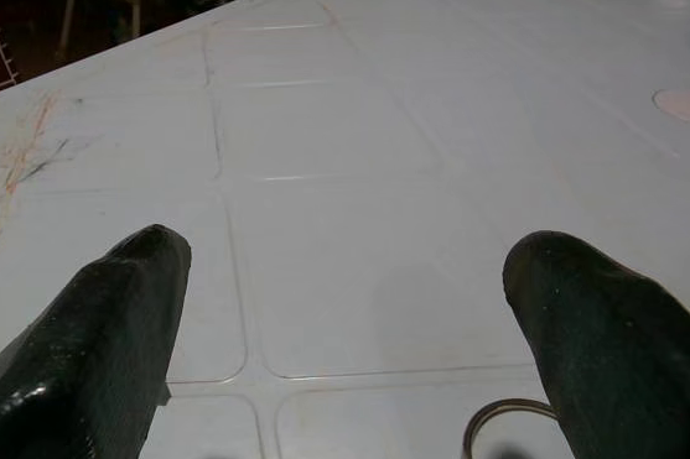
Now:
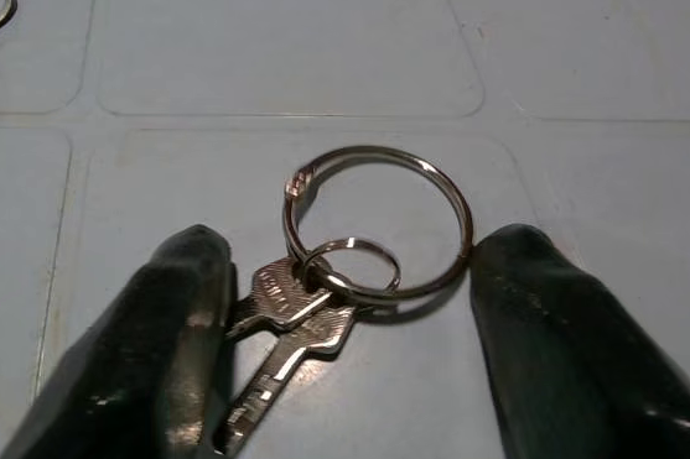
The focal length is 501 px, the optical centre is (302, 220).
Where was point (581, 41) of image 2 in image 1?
hidden
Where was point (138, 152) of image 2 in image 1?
[314, 413]
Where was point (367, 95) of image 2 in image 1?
[483, 347]
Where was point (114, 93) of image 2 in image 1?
[277, 358]
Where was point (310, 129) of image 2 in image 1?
[448, 380]
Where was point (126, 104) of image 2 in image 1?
[291, 368]
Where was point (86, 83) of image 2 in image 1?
[251, 350]
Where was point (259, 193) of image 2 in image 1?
[428, 444]
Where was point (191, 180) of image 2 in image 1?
[367, 436]
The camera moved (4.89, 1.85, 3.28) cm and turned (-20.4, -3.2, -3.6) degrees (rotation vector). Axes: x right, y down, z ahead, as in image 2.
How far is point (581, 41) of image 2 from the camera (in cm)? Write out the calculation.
In image 1: hidden, so can't triangulate
Estimated depth ≈ 13.6 cm
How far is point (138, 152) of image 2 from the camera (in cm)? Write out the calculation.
In image 1: (314, 413)
Lens distortion: small
Without the rotation = (314, 413) rotated by (20.4, 3.2, 3.6) degrees = (335, 227)
Disparity in x = 335 - 138 = 197 px
Pixels from centre = 335 - 302 = 33 px
Depth = (focal length × move right - pixels from centre × move ahead) / disparity = (501 × 4.89 - 33 × 3.28) / 197 = (2449.89 - 108.24) / 197 = 2341.65 / 197 = 11.9 cm
